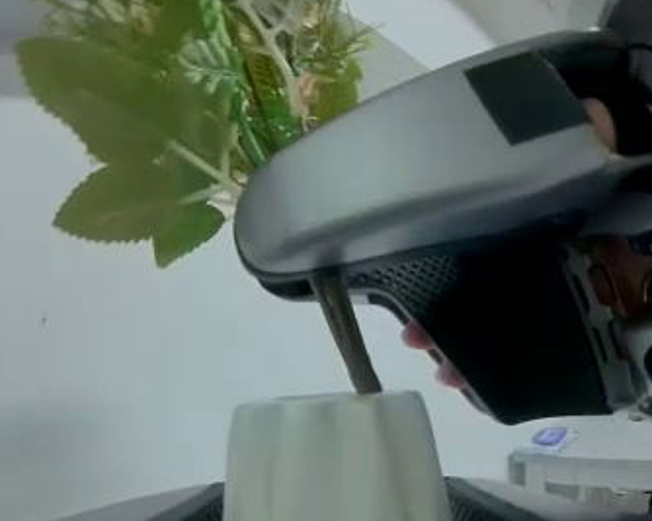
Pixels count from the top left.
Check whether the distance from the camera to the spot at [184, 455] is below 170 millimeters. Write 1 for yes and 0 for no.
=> 0
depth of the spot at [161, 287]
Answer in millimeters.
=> about 287 millimeters
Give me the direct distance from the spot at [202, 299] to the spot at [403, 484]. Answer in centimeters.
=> about 29.5 centimeters
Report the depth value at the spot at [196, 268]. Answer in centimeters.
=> about 31.5 centimeters
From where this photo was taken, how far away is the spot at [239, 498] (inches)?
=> about 2.1 inches
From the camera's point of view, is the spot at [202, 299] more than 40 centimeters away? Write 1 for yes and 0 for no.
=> 0
